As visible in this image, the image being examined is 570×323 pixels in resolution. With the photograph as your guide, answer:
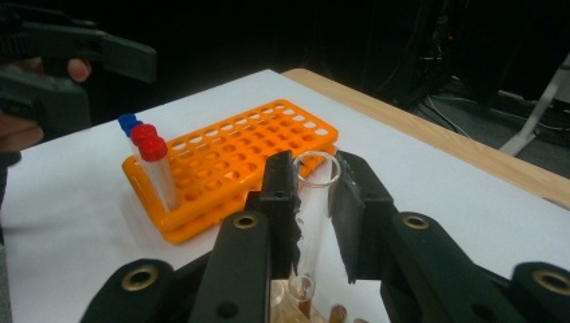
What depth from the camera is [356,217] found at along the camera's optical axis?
3.06 inches

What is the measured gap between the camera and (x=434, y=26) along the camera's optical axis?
172.2 cm

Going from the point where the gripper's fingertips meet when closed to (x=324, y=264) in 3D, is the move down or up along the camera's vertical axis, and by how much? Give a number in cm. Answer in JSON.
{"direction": "down", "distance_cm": 9.1}

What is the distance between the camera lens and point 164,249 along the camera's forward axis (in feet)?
0.981

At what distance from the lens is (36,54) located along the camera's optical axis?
0.195 meters

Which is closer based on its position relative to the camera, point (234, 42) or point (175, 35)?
point (175, 35)

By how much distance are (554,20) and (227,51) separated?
169.0cm

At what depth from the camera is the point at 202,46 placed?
1148mm

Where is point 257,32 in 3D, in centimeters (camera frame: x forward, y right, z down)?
(136.0, -12.4, -60.3)

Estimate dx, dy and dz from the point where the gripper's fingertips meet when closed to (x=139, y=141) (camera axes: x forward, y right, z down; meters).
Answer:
(0.122, -0.126, -0.024)

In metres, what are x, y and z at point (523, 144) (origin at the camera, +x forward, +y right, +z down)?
(1.399, 1.160, -0.084)

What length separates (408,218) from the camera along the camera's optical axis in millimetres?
71

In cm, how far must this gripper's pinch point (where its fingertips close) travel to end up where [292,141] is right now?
25.2

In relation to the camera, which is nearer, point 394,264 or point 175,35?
point 394,264

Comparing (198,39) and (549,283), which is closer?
(549,283)

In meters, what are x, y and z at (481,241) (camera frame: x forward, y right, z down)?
(0.301, 0.206, 0.082)

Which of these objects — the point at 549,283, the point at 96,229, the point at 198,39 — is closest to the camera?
the point at 549,283

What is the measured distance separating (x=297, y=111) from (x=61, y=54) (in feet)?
0.912

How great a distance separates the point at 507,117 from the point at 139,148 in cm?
201.9

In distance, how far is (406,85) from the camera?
157.5 centimetres

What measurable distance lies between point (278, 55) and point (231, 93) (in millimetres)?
1072

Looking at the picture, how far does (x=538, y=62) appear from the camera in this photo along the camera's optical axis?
5.407 ft

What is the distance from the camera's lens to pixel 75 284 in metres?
0.270

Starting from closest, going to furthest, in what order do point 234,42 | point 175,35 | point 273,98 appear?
point 273,98 < point 175,35 < point 234,42

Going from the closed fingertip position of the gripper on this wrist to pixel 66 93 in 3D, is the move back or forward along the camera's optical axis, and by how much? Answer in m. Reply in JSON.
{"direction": "forward", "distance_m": 0.029}

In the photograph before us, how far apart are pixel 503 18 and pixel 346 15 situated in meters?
0.752

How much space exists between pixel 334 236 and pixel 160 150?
191mm
